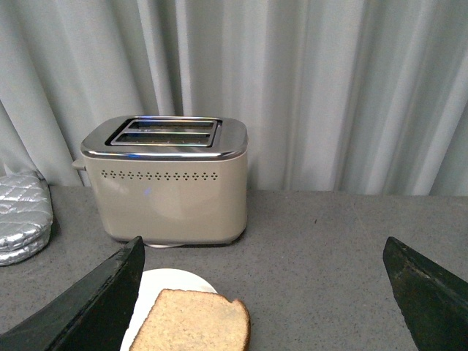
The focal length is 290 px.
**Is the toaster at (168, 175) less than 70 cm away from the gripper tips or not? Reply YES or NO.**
YES

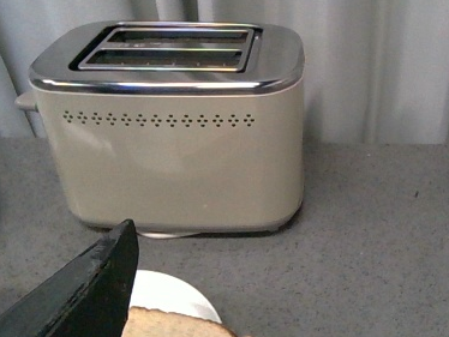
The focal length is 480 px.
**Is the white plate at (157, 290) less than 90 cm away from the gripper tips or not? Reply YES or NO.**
YES

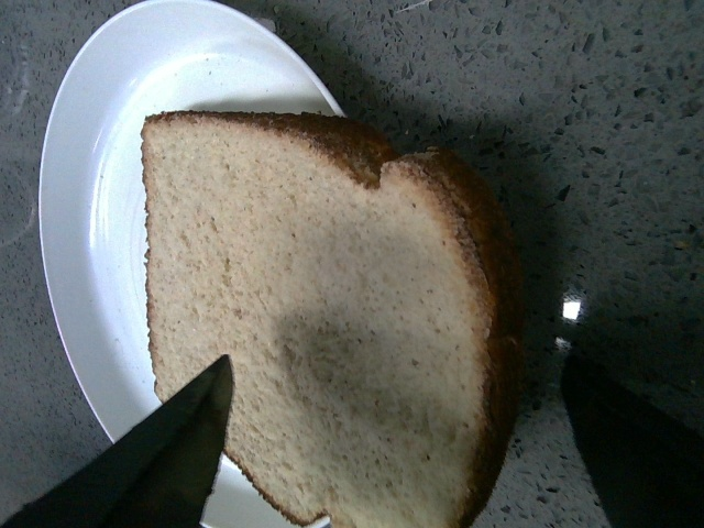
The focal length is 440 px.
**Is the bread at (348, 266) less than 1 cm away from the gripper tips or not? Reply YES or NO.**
NO

